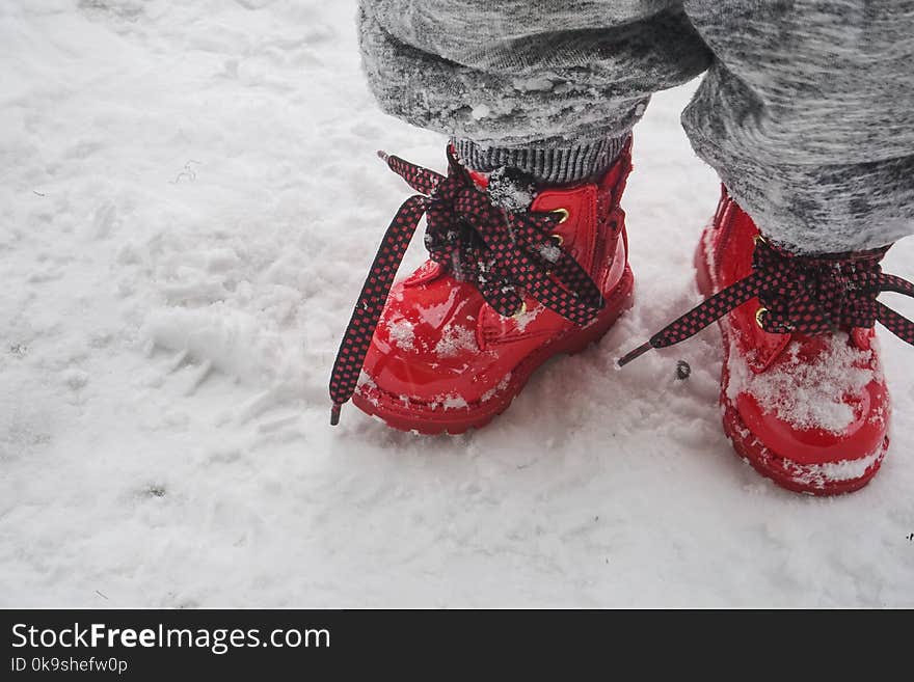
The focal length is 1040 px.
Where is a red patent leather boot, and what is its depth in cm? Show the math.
Location: (482, 298)
Opposite edges: (332, 418), (629, 169)
Size in the image = sqrt((629 - 332)**2 + (418 - 169)**2) = 388 px
Actual size ~ 16.5 cm
Depth = focal length * actual size / size in the image = 1040 * 16.5 / 388 = 44.2 cm
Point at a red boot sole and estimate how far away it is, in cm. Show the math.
Location: (508, 392)
Opposite edges: (394, 428), (633, 303)
Size in the image = sqrt((633 - 394)**2 + (428 - 303)**2) = 270 px
Actual size ~ 11.7 cm
Depth = focal length * actual size / size in the image = 1040 * 11.7 / 270 = 45.1 cm
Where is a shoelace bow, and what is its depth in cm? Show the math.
Location: (467, 258)
Opposite edges: (359, 294), (559, 221)
Size in the image = sqrt((559 - 359)**2 + (294 - 221)**2) = 213 px
Actual size ~ 8.8 cm
Depth = focal length * actual size / size in the image = 1040 * 8.8 / 213 = 43.0 cm
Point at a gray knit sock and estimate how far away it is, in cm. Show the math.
Location: (545, 158)
Opposite edges: (458, 156), (614, 160)
Size in the image = sqrt((614 - 458)**2 + (160 - 156)**2) = 156 px
Actual size ~ 6.1 cm
Depth = focal length * actual size / size in the image = 1040 * 6.1 / 156 = 40.7 cm
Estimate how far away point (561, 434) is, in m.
0.453
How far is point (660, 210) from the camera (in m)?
0.557
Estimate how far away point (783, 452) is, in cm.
42.6
